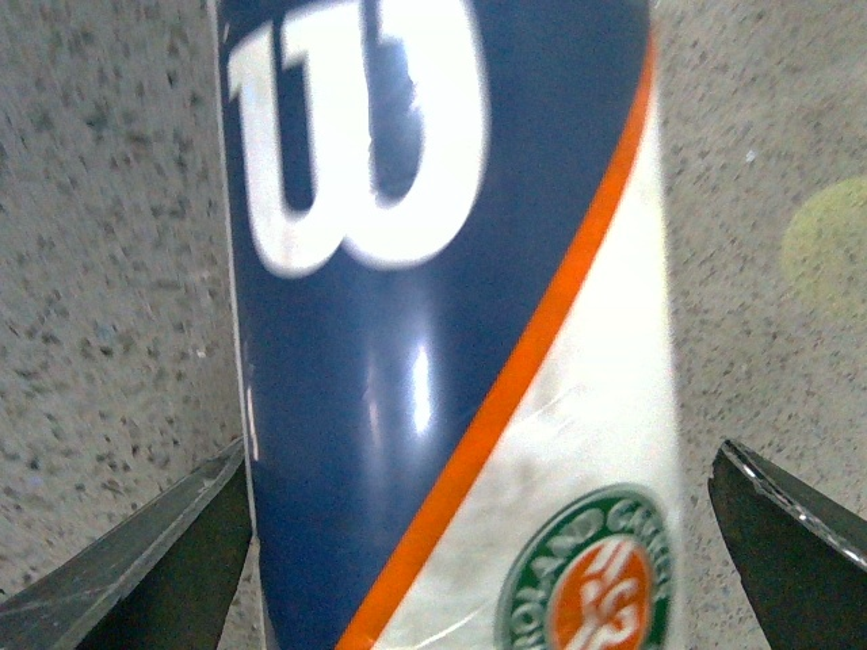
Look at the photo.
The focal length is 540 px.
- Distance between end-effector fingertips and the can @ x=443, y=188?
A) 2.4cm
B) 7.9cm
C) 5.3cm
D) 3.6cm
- C)
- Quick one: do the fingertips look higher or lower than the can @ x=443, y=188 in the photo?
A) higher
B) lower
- B)
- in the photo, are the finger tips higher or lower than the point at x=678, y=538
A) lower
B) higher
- B)
